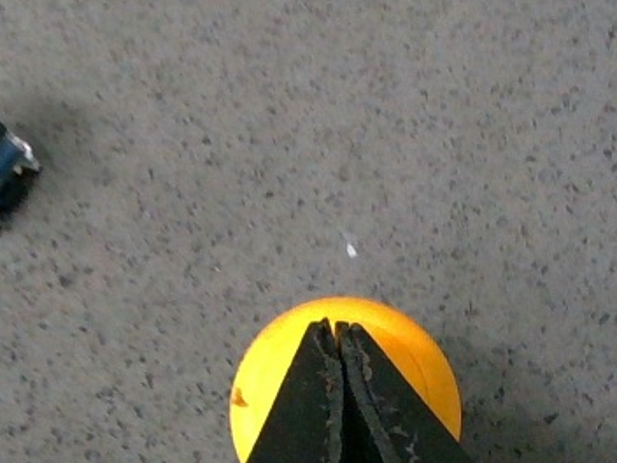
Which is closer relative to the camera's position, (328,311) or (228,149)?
(328,311)

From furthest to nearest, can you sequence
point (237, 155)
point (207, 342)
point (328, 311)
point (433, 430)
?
point (237, 155), point (207, 342), point (328, 311), point (433, 430)

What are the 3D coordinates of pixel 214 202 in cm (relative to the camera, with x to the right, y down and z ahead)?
(-3.1, -1.0, 22.9)

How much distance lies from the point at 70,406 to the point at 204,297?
50 millimetres

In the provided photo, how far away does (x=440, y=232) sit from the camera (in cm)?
21.7

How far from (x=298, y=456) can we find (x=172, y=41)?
0.711ft

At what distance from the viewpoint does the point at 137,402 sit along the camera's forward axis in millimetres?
204

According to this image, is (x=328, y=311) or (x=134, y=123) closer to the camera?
(x=328, y=311)

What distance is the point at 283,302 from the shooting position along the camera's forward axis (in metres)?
0.213

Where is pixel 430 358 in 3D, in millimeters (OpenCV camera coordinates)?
(21, 22, 124)

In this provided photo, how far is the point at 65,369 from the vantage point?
20.8 centimetres

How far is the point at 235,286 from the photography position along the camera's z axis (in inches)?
8.49

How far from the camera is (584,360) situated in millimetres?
197

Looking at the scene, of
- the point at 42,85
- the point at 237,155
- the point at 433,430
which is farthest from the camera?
the point at 42,85

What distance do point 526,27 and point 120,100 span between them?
148mm

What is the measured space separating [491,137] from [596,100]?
0.119 ft

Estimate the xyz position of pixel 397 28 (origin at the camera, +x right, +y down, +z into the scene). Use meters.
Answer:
(0.032, -0.073, 0.252)

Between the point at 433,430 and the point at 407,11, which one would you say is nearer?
the point at 433,430

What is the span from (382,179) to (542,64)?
0.069m

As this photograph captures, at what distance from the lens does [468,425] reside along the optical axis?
0.633 ft

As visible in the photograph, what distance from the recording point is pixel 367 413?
80mm

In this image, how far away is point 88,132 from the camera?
246mm

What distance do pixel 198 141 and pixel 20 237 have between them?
0.068 m
